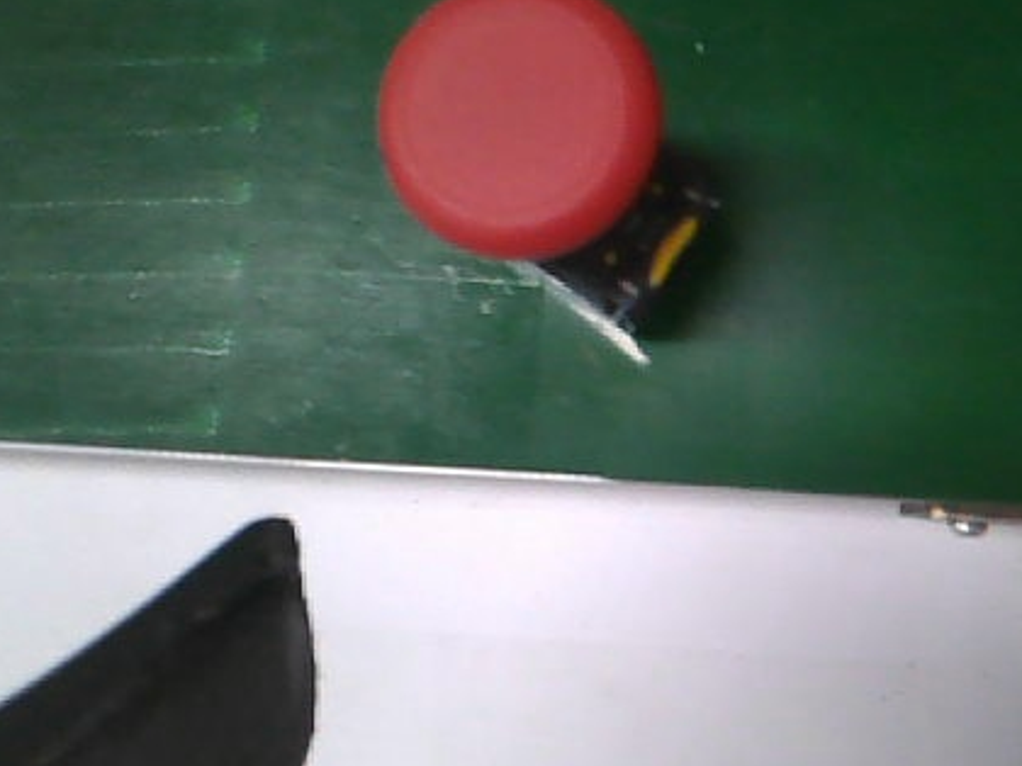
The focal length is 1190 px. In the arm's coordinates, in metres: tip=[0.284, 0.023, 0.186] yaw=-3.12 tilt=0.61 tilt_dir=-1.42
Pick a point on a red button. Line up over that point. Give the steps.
Red button: at (521, 115)
Where the gripper would land: (778, 580)
Offset right in the picture ≈ -0.027 m
Offset up in the picture ≈ 0.062 m
Picture right, in the arm's axes = (cos(yaw), sin(yaw)) = (cos(-3.12), sin(-3.12)) = (-1.000, -0.022)
Picture up, in the arm's axes = (-sin(yaw), cos(yaw)) = (0.022, -1.000)
Move = offset right × picture right + offset up × picture up = -0.027 × (-1.000, -0.022) + 0.062 × (0.022, -1.000) = (0.028, -0.061) m
New position = tip + move = (0.284, 0.023) + (0.028, -0.061) = (0.312, -0.038) m
Distance to move = √(0.028² + (-0.061)²) = 0.067 m
Lined up before the move (within 0.02 m)? 0.067 ≥ 0.02, so no
